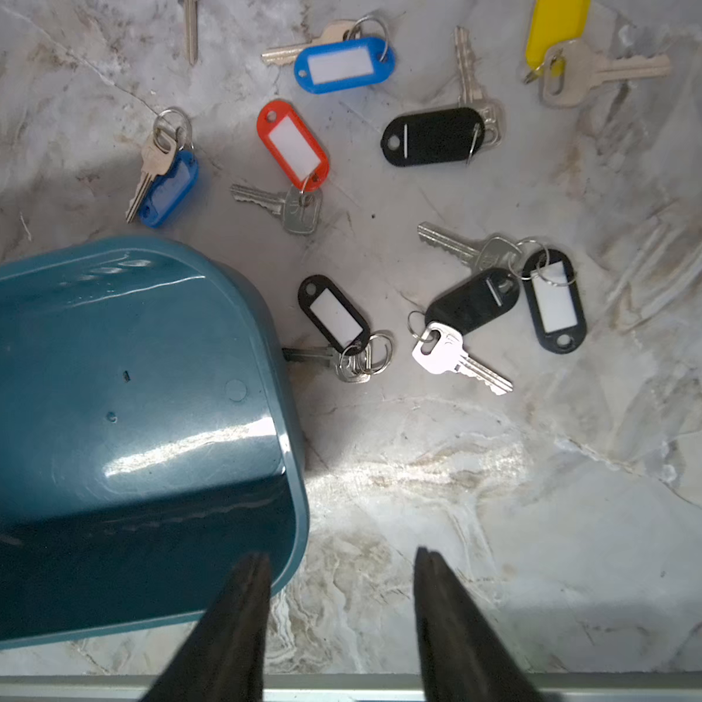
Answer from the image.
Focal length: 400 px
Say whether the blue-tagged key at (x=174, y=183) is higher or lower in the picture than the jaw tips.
Higher.
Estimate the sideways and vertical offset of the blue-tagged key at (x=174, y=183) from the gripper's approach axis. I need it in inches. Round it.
Left by 4 in / up by 3 in.
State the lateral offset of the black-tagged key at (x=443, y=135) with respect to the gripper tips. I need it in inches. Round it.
Right by 2 in.
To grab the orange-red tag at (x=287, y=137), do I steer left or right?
Left.
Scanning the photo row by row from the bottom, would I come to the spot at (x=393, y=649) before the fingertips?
Yep.
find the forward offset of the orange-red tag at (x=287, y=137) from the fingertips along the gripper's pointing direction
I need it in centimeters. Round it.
Around 17 cm.
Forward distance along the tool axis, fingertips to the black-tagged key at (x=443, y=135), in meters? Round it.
Around 0.15 m.
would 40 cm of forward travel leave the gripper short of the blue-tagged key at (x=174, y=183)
Nope.
